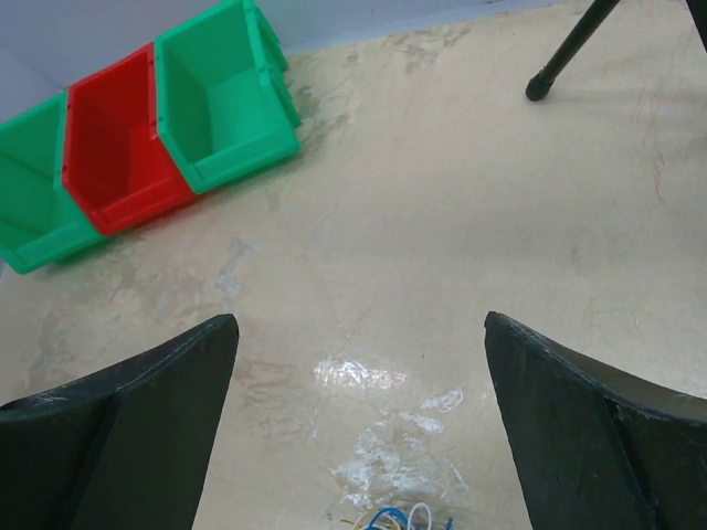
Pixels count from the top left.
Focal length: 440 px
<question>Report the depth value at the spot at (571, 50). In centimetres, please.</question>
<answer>31.1 centimetres</answer>
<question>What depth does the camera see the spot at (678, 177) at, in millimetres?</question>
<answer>318 millimetres</answer>
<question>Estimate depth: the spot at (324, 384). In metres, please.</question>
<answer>0.354 metres</answer>
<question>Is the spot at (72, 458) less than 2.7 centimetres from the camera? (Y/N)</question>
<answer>N</answer>
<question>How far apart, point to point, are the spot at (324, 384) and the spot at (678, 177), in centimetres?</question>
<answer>31.3 centimetres</answer>
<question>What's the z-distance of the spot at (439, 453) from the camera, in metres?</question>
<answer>0.308 metres</answer>
